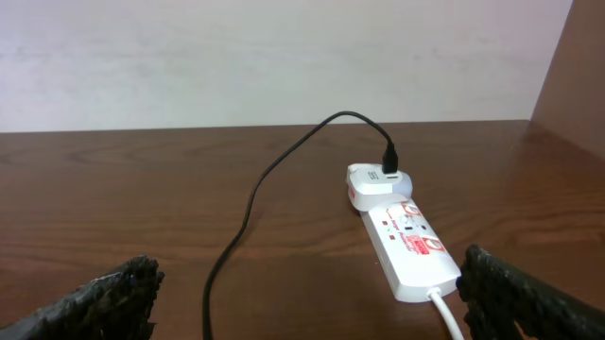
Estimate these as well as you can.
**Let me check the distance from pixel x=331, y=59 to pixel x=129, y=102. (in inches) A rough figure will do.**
Roughly 15 inches in a straight line.

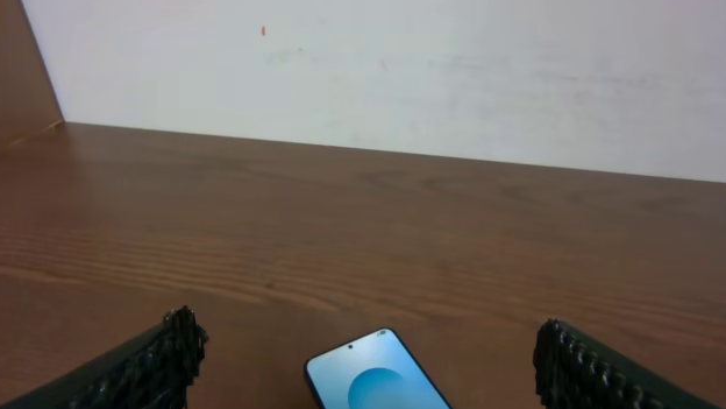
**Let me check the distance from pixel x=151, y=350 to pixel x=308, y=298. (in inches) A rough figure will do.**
Roughly 10 inches in a straight line.

